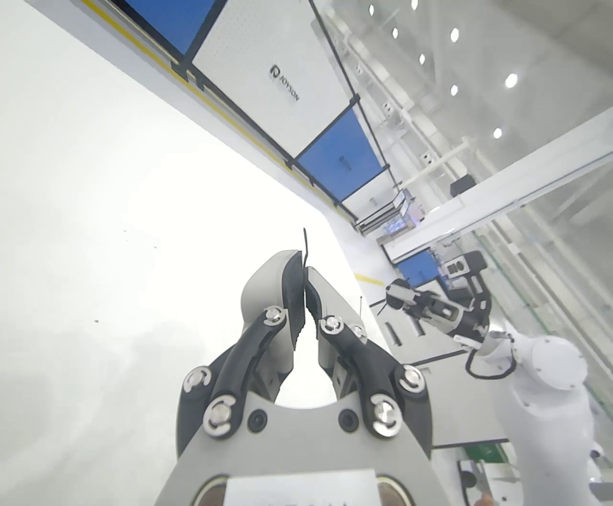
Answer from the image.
The z-distance from the camera to the spot at (313, 65) is 5.7 ft.
The spot at (463, 469) lies at roughly 7.9 ft from the camera.
Measured from the camera, the spot at (481, 89) is 11.8 ft away.
Straight-line distance, the spot at (272, 156) to the spot at (313, 65): 2.7 ft.
As the crow flies, the spot at (300, 141) to the spot at (481, 89) is 12.2 ft.
Between the spot at (364, 262) and the spot at (300, 141), the one lying at greater depth is the spot at (364, 262).
From the spot at (143, 149) to the spot at (364, 262) it is 9.8 ft.
